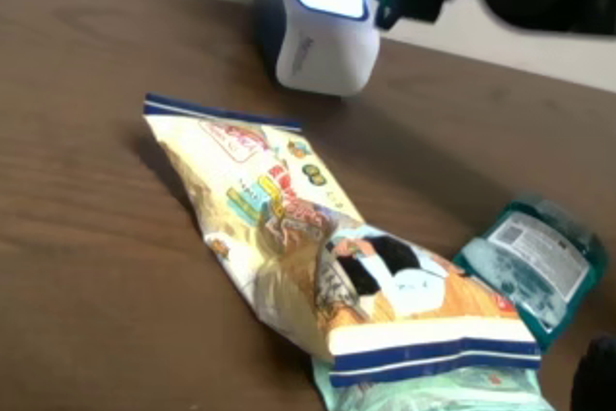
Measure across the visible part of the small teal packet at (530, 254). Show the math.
Actual size ≈ 6.7 cm
Edge pixels: (496, 221), (580, 303)
Size in the image = √((580 - 496)² + (303 - 221)²) = 117 px
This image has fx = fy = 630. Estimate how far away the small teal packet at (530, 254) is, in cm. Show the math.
Distance from the camera = focal length × actual size / size in the image = 630 × 6.7 / 117 = 36.1 cm
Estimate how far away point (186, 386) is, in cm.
27.1
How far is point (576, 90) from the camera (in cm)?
78.6
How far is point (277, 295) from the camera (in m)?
0.299
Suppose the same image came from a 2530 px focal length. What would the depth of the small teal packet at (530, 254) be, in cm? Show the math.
Distance from the camera = focal length × actual size / size in the image = 2530 × 6.7 / 117 = 144.9 cm
